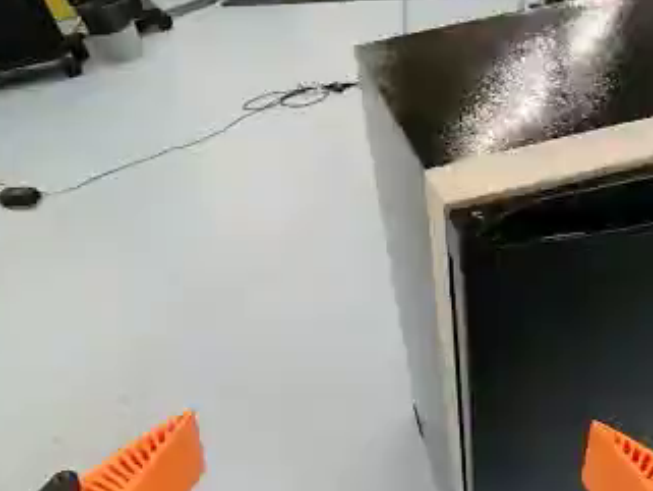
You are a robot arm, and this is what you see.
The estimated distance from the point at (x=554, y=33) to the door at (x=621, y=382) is 374 mm.
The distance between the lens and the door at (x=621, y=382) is 395 mm.
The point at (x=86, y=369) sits 1457 mm from the camera.
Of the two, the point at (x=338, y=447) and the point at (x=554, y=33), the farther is the point at (x=338, y=447).
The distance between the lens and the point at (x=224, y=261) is 1757 mm.
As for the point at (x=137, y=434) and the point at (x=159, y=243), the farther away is the point at (x=159, y=243).
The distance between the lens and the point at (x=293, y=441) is 1093 mm.
